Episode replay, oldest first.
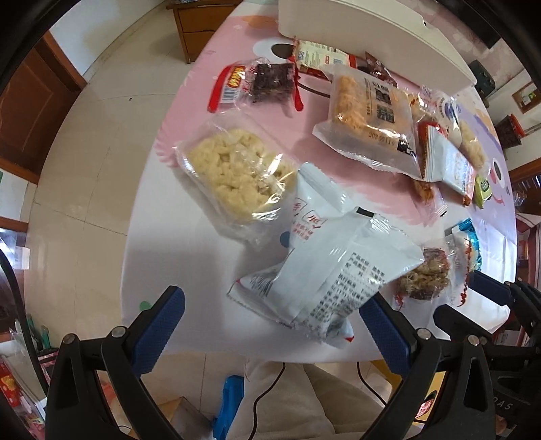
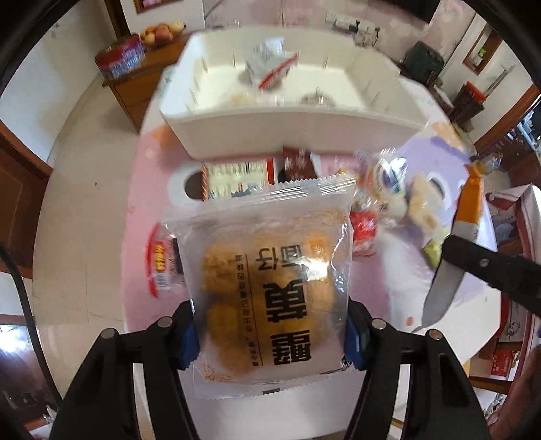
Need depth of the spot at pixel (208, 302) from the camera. 83 mm
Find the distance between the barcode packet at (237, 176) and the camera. 226 mm
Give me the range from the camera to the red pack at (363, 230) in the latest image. 194 mm
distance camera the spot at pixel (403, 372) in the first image 55 mm
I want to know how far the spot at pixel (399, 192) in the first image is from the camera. 203 mm
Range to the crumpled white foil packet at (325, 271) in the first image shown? 90 mm
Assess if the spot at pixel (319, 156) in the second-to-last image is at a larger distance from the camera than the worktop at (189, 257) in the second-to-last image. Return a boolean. true
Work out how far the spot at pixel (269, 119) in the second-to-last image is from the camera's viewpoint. 201 mm
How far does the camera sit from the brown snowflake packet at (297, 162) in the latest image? 233 mm
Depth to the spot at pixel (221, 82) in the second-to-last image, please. 180 mm
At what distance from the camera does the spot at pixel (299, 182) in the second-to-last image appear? 115 mm
